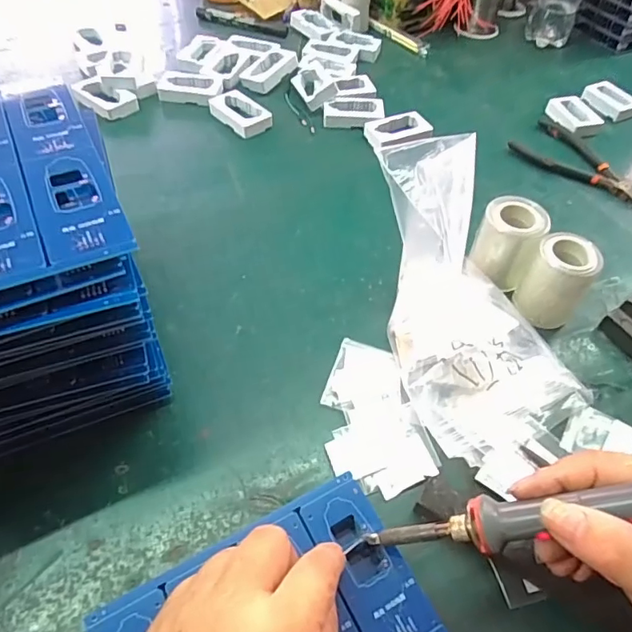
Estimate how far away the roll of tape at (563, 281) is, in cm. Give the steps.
Endpoints: (584, 237), (528, 321)
Actual span ≈ 8.2 cm
Apparent span = √((584 − 528)² + (321 − 237)²) = 101 px
Focal length ≈ 510 px
Distance = focal length × actual span ÷ apparent span = 510 × 8.2 ÷ 101 = 41.4 cm
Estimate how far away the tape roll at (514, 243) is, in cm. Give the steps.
Endpoints: (532, 200), (486, 276)
Actual span ≈ 7.5 cm
Apparent span = √((532 − 486)² + (276 − 200)²) = 89 px
Distance = focal length × actual span ÷ apparent span = 510 × 7.5 ÷ 89 = 43.0 cm
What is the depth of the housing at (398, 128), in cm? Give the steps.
Endpoints: (365, 138), (429, 123)
Actual span ≈ 7.4 cm
Apparent span = √((429 − 365)² + (138 − 123)²) = 66 px
Distance = focal length × actual span ÷ apparent span = 510 × 7.4 ÷ 66 = 57.2 cm
